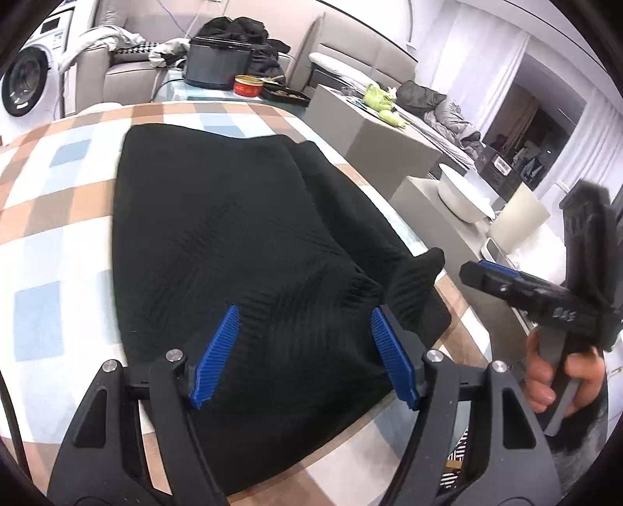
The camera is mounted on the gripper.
Prompt: Say the depth of the black ribbed knit garment at (x=241, y=249). Measure in centimeters.
Response: 22.1

Prompt: What is the depth value of the spot at (x=308, y=116)? Measure in centimeters.
Response: 107.0

Prompt: How far apart are the spot at (x=179, y=281) and the black ribbed knit garment at (x=241, y=249) in real space, point to point? Measure in centimeters.
Response: 6.6

Prompt: Tell me: the spot at (x=179, y=281) or the spot at (x=206, y=98), which is nearer the camera?
Response: spot at (x=179, y=281)

Prompt: I'd like to know the distance between the spot at (x=206, y=98) and the spot at (x=165, y=196). Measure in centimeters.
Response: 86.2

Prompt: What's the distance from my viewpoint to the spot at (x=502, y=230)? Measure in centimeters.
Response: 43.1

Prompt: What's the camera depth reading for the spot at (x=218, y=302)? Measure in centimeters.
Response: 17.9

Prompt: What's the camera's distance to the spot at (x=165, y=196)? Measure in centimeters.
Response: 22.9

